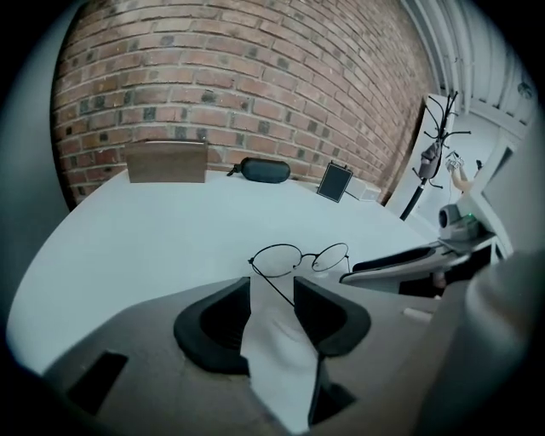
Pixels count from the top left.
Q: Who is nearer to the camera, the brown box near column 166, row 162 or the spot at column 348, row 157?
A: the brown box near column 166, row 162
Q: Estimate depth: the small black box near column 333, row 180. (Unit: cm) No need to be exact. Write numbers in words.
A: forty centimetres
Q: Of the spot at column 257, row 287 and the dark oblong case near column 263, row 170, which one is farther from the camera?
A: the dark oblong case near column 263, row 170
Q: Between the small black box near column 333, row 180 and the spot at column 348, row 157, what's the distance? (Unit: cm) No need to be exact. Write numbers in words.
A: thirty-four centimetres
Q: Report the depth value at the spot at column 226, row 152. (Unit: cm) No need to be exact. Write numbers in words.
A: thirty-nine centimetres
